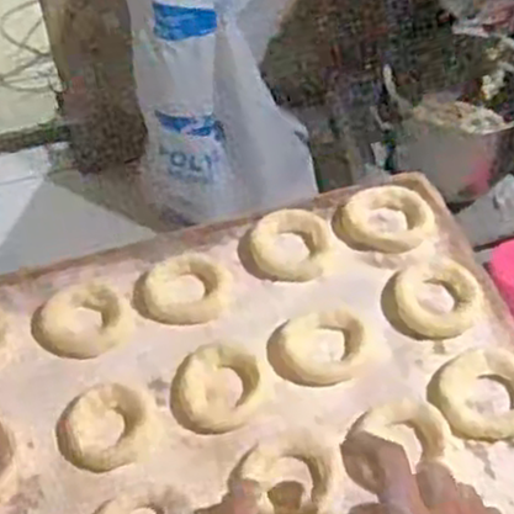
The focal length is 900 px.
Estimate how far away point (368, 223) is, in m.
0.656
